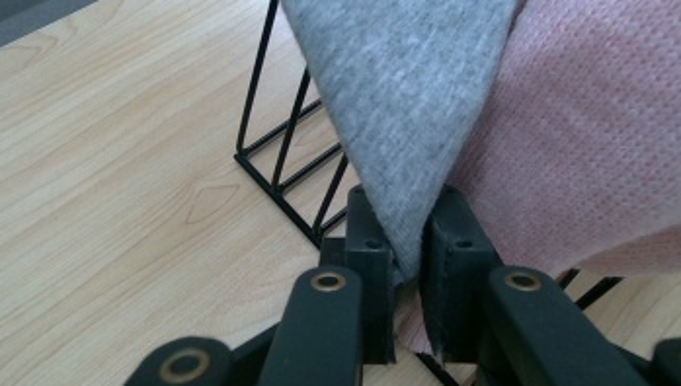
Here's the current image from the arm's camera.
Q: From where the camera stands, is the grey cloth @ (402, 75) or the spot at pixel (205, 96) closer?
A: The grey cloth @ (402, 75).
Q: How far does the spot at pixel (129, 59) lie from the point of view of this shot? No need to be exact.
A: Somewhere near 0.26 metres.
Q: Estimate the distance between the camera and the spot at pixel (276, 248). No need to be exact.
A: The depth is 0.20 metres.
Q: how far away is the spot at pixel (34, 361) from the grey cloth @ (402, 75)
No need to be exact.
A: Roughly 0.20 metres.
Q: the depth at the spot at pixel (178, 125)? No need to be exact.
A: Maybe 0.24 metres.
